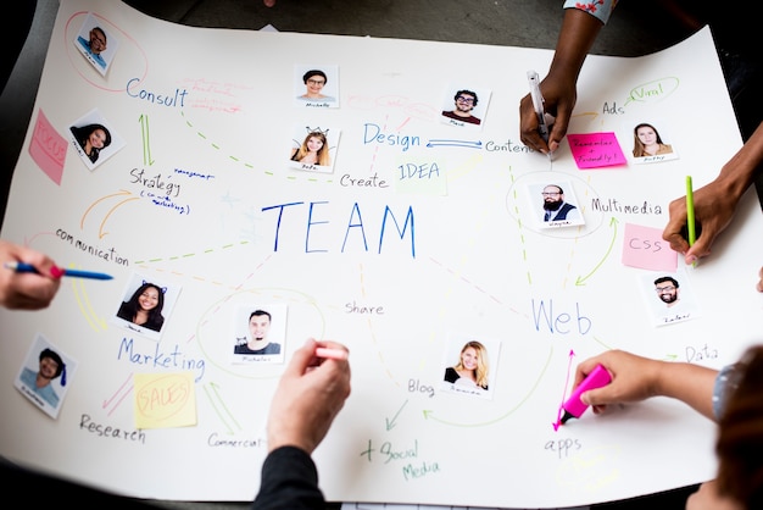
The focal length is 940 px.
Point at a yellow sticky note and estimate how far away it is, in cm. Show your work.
Position in the image: (165, 400)
Opposite edges: (135, 399), (195, 400)
Span in the image = sqrt((195 - 135)^2 + (400 - 399)^2) = 60 px
Physical span: about 7.3 cm
Depth = focal length * physical span / span in the image = 940 * 7.3 / 60 = 114.4 cm
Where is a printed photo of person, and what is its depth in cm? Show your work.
Position in the image: (45, 376)
Opposite edges: (44, 337), (46, 414)
Span in the image = sqrt((46 - 44)^2 + (414 - 337)^2) = 77 px
Physical span: about 9.2 cm
Depth = focal length * physical span / span in the image = 940 * 9.2 / 77 = 112.3 cm
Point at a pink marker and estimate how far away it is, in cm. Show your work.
Position in the image: (583, 387)
Opposite edges: (562, 422), (605, 369)
Span in the image = sqrt((605 - 562)^2 + (422 - 369)^2) = 68 px
Physical span: about 8.5 cm
Depth = focal length * physical span / span in the image = 940 * 8.5 / 68 = 117.5 cm
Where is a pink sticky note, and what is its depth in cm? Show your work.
Position in the image: (48, 148)
Opposite edges: (39, 111), (57, 183)
Span in the image = sqrt((57 - 39)^2 + (183 - 111)^2) = 74 px
Physical span: about 9.6 cm
Depth = focal length * physical span / span in the image = 940 * 9.6 / 74 = 121.9 cm
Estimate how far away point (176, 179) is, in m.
1.272
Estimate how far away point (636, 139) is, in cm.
135.8
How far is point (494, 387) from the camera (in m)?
1.183
